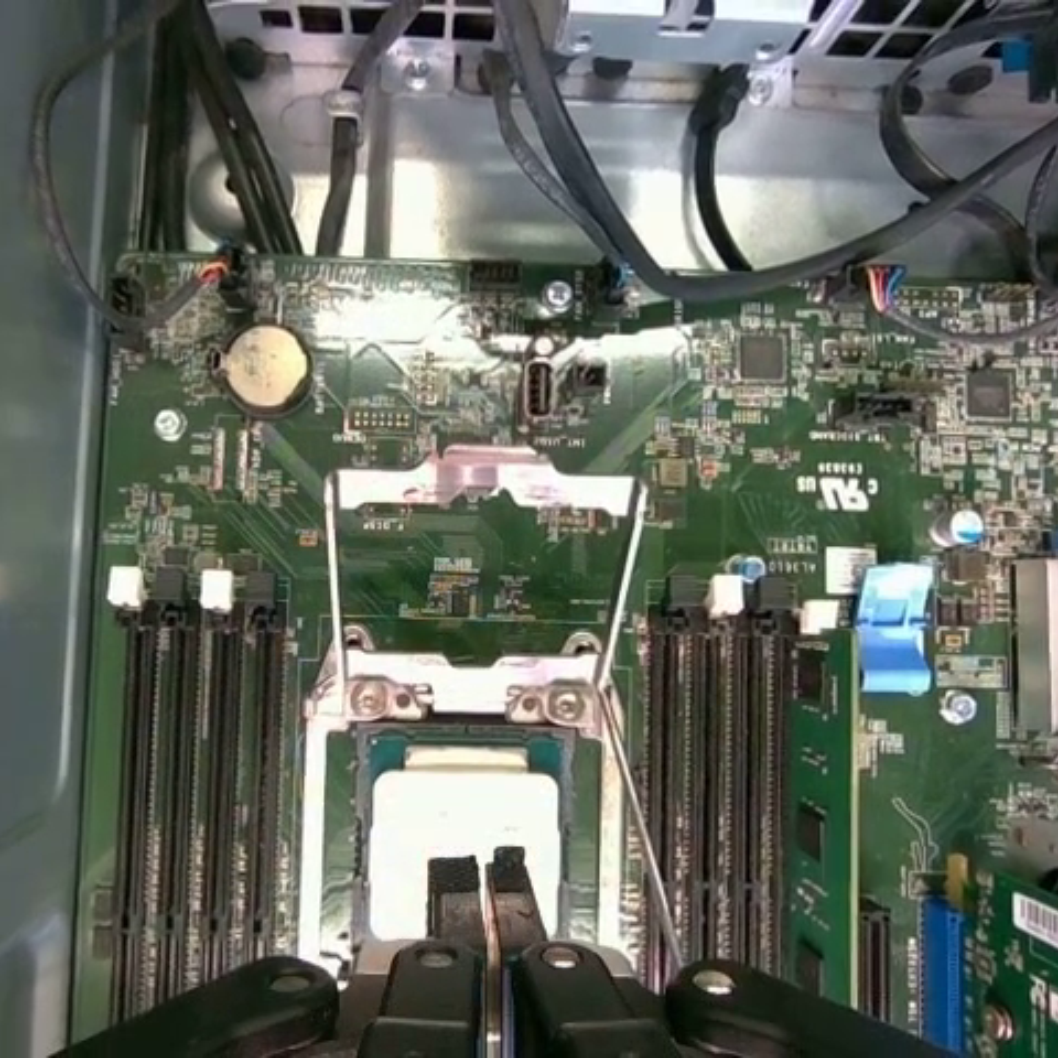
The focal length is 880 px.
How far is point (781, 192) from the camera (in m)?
0.24
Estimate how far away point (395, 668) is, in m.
0.20
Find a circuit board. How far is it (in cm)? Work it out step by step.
Position in the image: (710, 468)
Opposite edges: (93, 648), (1012, 648)
Span in the image = 1012 - 93 = 919 px
Real span ≈ 22.4 cm
Distance = focal length × real span / span in the image = 880 × 22.4 / 919 = 21.4 cm
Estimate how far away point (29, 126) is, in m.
0.17
